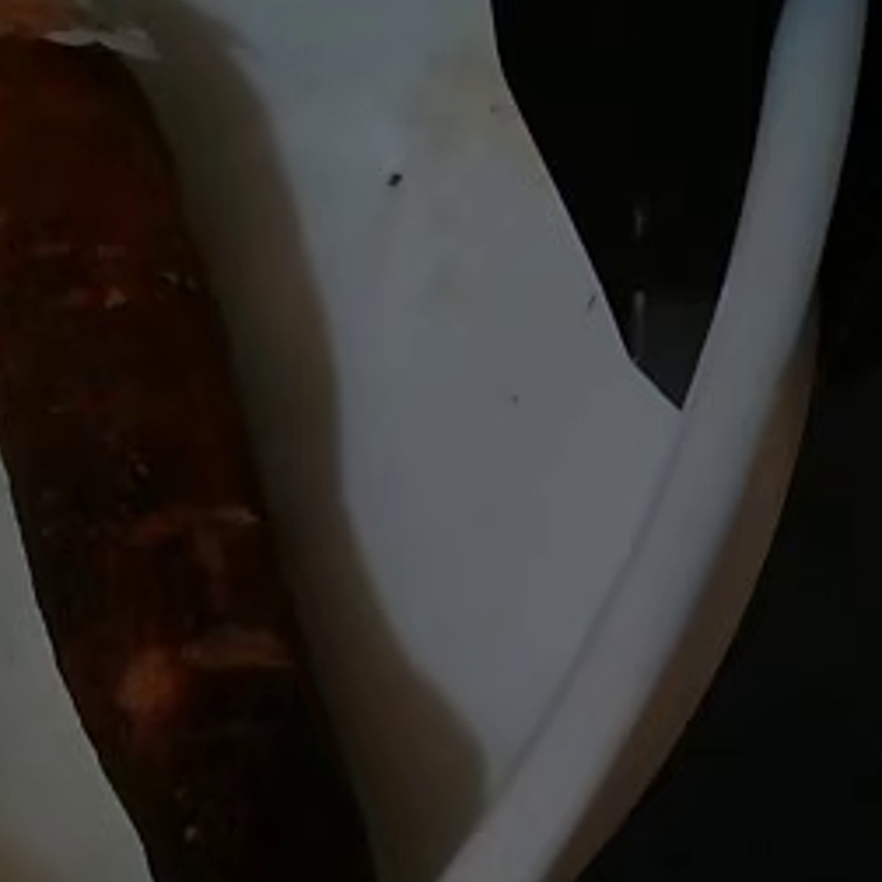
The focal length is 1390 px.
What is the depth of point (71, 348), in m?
0.132
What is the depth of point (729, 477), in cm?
6.8
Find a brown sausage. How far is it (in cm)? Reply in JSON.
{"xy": [141, 519], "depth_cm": 12.7}
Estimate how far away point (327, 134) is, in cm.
14.6
